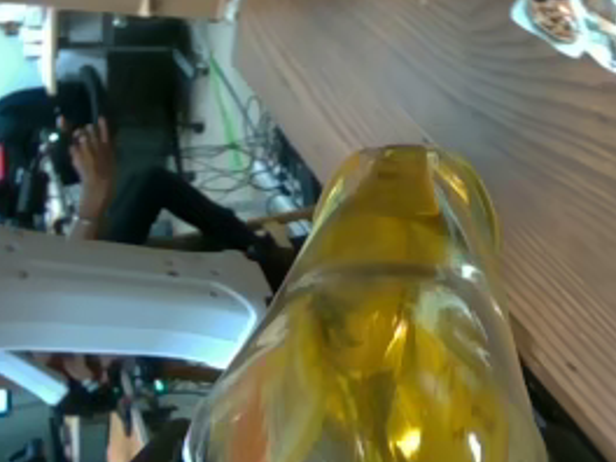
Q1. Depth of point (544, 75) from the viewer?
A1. around 18.4 in

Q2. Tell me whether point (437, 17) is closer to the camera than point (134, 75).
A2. yes

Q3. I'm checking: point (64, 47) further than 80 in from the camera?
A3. yes

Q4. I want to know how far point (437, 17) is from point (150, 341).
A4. around 12.7 in

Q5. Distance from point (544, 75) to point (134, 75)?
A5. around 124.1 in

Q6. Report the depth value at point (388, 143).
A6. around 25.9 in

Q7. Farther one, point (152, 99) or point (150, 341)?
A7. point (152, 99)

